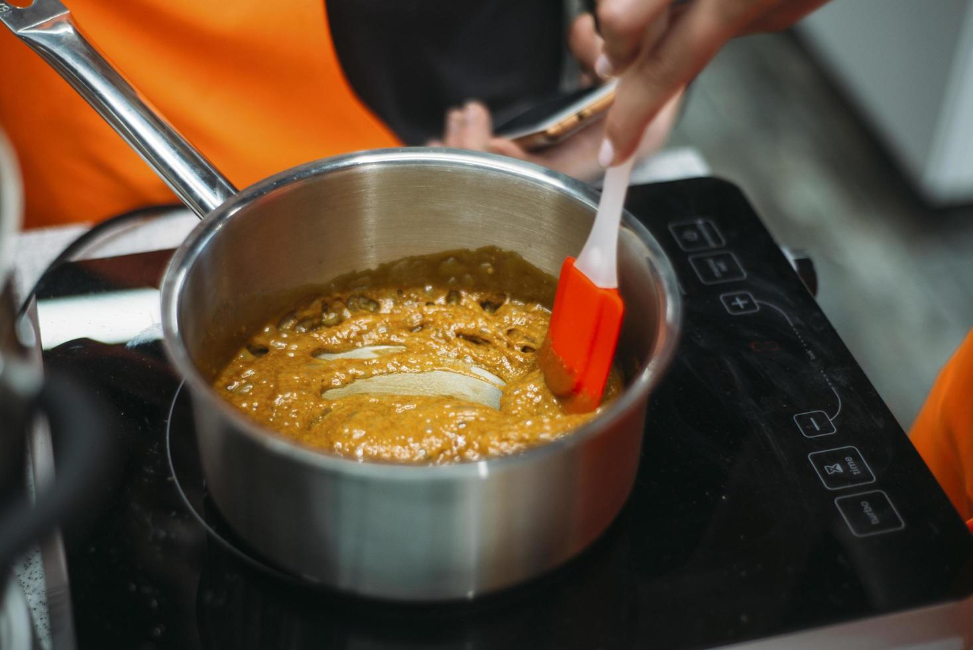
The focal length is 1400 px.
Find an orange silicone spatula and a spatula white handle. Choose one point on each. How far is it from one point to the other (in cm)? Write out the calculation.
Orange silicone spatula: at (588, 308), depth ~ 50.0 cm
Spatula white handle: at (606, 229), depth ~ 49.1 cm
Difference in the image plane ~ 2.8 cm
Depth difference = 50.0 - 49.1 = 0.9 cm
Straight-line distance = sqrt(difference in the image plane**2 + depth difference**2) = sqrt(2.8**2 + 0.9**2) = 2.9 cm
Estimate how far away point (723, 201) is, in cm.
62.1
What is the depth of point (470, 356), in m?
0.549
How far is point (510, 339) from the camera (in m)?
0.555
